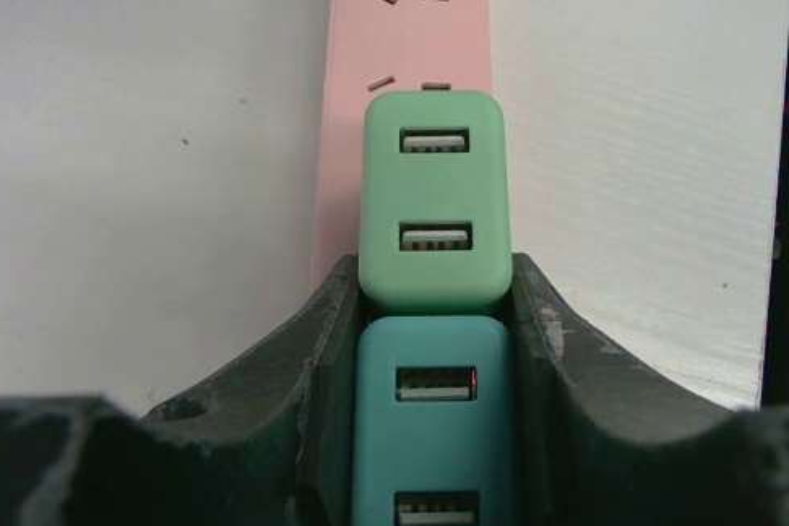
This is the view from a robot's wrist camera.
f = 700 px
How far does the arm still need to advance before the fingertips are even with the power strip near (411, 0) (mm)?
79 mm

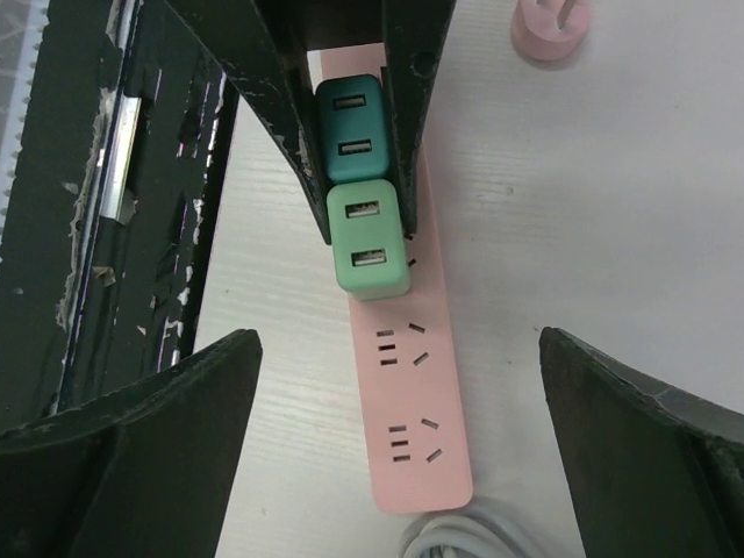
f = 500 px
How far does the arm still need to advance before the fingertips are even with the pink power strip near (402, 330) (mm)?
41 mm

